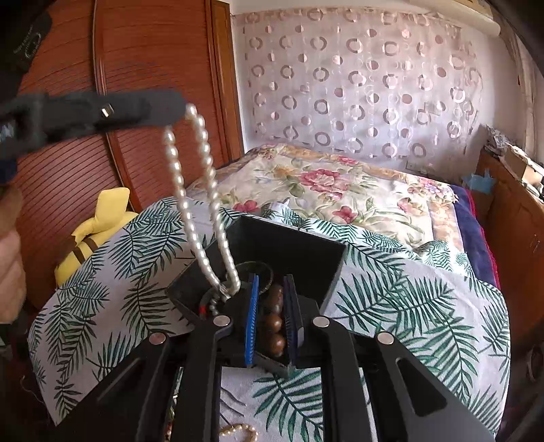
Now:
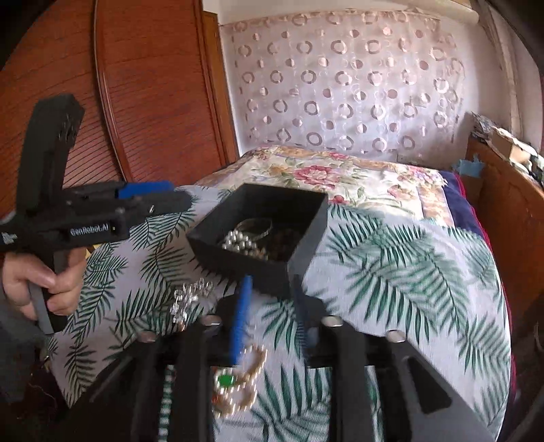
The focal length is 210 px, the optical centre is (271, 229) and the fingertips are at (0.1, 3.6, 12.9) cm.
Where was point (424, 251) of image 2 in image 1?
[444, 314]
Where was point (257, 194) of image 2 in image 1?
[258, 231]
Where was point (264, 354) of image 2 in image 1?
[254, 433]
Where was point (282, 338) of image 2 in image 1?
[274, 420]
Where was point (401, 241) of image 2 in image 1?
[420, 301]
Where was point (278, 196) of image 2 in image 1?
[285, 238]
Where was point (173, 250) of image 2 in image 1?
[156, 288]
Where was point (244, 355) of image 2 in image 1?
[233, 433]
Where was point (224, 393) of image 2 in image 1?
out of view
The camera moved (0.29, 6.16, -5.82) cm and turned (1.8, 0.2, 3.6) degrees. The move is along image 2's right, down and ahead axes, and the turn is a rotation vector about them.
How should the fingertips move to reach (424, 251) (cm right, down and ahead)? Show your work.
In image 1: (444, 314)
Lens distortion: too large to triangulate
Depth by eye ~ 22.2 cm
Right of the camera ~ 20.3 cm
Down from the camera ~ 2.9 cm
Offset = (right, down, depth) - fingertips = (20.3, 2.9, 22.2) - (0.1, 3.6, 12.9) = (20.2, -0.7, 9.3) cm
Between the fingers? no
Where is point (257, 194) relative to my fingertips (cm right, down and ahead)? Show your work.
In image 1: (258, 231)
Lens distortion: small
With the camera's turn undone = (258, 231) rotated by (-1.8, -0.2, -3.6) degrees = (258, 238)
Disparity in y = 238 - 194 = 44 px
Pixels from centre = 238 - 229 = 9 px
Depth = (focal length * move down - pixels from centre * move ahead) / disparity = (210 * 6.16 - 9 * (-5.82)) / 44 = (1293.6 - (-52.38)) / 44 = 1345.98 / 44 = 30.6 cm
Right of the camera = (x - centre x) * depth / focal length = (257 - 271) * 30.6 / 210 = -2.0 cm
Down from the camera = (y - centre y) * depth / focal length = (194 - 229) * 30.6 / 210 = -5.1 cm
Offset = (right, down, depth) - fingertips = (-2.0, -5.1, 30.6) - (0.1, 3.6, 12.9) = (-2.1, -8.7, 17.7) cm
Between the fingers? no
